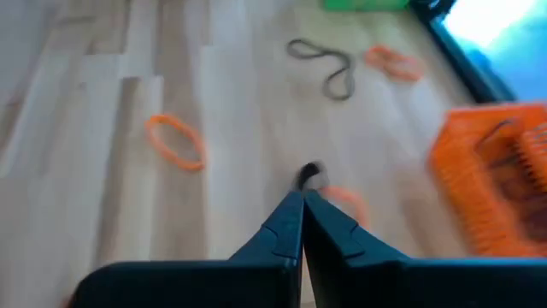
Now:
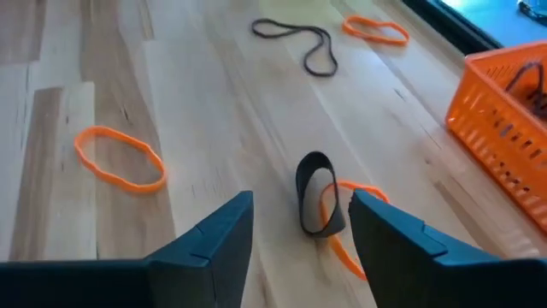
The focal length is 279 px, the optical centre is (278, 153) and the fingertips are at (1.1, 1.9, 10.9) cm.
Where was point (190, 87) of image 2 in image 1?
[233, 91]
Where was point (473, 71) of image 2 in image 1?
[450, 122]
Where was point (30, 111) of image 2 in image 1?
[117, 95]
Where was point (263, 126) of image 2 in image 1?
[282, 133]
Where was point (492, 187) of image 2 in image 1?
[450, 213]
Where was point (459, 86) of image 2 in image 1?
[440, 130]
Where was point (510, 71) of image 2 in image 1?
[490, 124]
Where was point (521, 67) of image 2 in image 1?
[501, 122]
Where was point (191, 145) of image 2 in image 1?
[227, 138]
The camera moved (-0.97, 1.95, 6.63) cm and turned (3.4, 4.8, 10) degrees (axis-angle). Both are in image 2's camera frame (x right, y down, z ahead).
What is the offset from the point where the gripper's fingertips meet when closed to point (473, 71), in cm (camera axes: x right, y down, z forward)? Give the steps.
In image 1: (450, 122)
Lens distortion: small
With the camera's turn undone = (450, 122) rotated by (-3.4, -4.8, -10) degrees = (412, 114)
Disparity in x = 412 − 473 = -61 px
Pixels from centre = 412 − 278 = 134 px
Depth = (focal length × move right − pixels from centre × move ahead) ÷ disparity = (279 × (-0.97) − 134 × 6.63) ÷ (-61) = (-270.63 − 888.42) ÷ (-61) = -1159.05 ÷ (-61) = 19.0 cm
Right of the camera ≈ 13.5 cm
Down from the camera ≈ -5.7 cm
Offset = (right, down, depth) − fingertips = (13.5, -5.7, 19.0) − (1.1, 1.9, 10.9) = (12.4, -7.6, 8.1) cm
Between the fingers? no
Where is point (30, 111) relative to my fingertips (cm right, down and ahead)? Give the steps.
In image 1: (117, 95)
Lens distortion: small
With the camera's turn undone = (117, 95) rotated by (-3.4, -4.8, -10) degrees = (79, 141)
Disparity in x = 79 − 30 = 49 px
Pixels from centre = 79 − 278 = -199 px
Depth = (focal length × move right − pixels from centre × move ahead) ÷ disparity = (279 × (-0.97) − (-199) × 6.63) ÷ 49 = (-270.63 − (-1319.37)) ÷ 49 = 1048.74 ÷ 49 = 21.4 cm
Right of the camera ≈ -19.4 cm
Down from the camera ≈ -3.3 cm
Offset = (right, down, depth) − fingertips = (-19.4, -3.3, 21.4) − (1.1, 1.9, 10.9) = (-20.5, -5.2, 10.5) cm
Between the fingers? no
